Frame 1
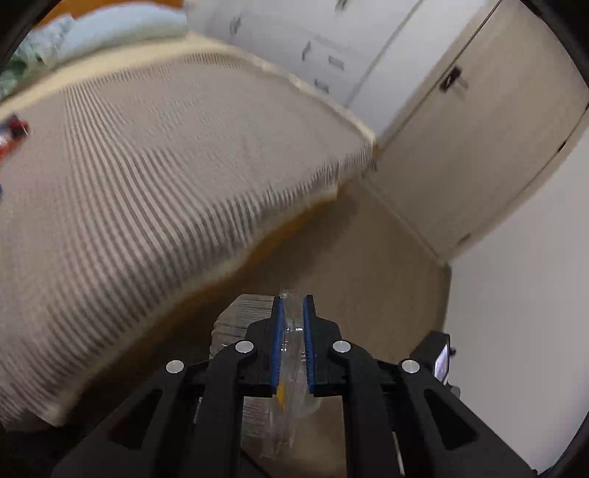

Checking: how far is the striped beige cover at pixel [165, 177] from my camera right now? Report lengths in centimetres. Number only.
27.1
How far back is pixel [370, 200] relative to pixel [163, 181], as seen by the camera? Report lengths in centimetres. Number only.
110.0
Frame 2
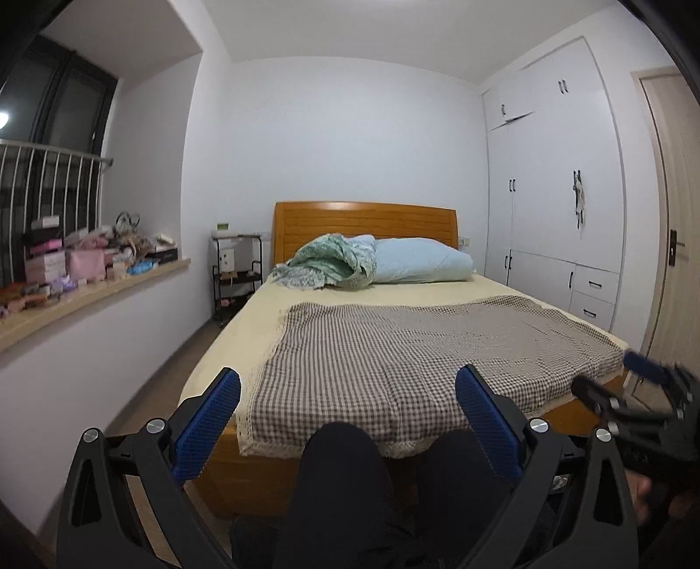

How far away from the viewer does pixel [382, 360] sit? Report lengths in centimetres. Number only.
71.6
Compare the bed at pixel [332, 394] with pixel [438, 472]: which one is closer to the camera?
pixel [438, 472]
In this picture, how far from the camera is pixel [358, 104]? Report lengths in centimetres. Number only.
211.1
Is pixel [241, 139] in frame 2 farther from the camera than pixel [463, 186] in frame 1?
yes
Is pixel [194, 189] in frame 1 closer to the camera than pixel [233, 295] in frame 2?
yes
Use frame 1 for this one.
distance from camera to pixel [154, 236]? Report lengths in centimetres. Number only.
22.3
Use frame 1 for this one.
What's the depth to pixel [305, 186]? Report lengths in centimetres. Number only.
42.8
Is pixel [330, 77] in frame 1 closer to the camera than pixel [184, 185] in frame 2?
yes
